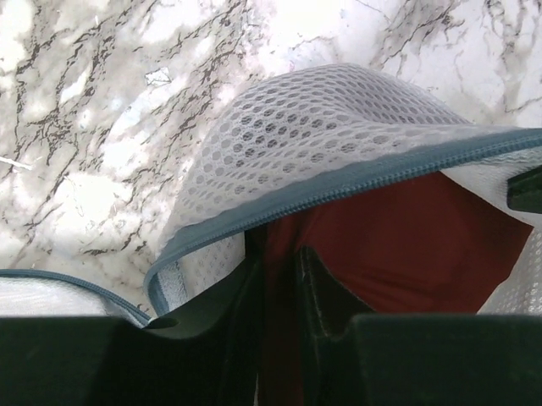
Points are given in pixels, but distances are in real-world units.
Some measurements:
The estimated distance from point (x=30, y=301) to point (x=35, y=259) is 2.0 centimeters.
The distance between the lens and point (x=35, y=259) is 18.2 centimeters.
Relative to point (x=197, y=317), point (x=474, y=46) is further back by 12.8 centimeters.
